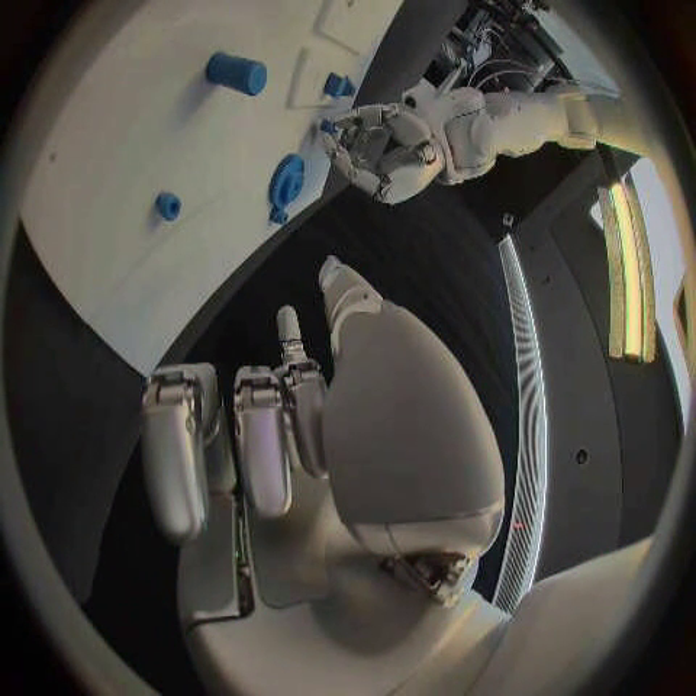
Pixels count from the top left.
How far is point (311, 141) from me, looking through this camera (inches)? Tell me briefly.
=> The distance from the camera to point (311, 141) is 8.0 inches.
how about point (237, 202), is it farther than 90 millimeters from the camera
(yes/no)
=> yes
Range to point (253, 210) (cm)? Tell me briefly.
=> Point (253, 210) lies at roughly 19.5 centimeters from the camera.
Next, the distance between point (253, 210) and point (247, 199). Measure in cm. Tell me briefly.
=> In the real scene, point (253, 210) and point (247, 199) are separated by 2.2 centimeters, point to point.
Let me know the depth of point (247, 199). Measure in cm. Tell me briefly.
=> From where the picture was taken, point (247, 199) is about 17.3 centimeters away.
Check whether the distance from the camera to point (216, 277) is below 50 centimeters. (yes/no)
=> yes
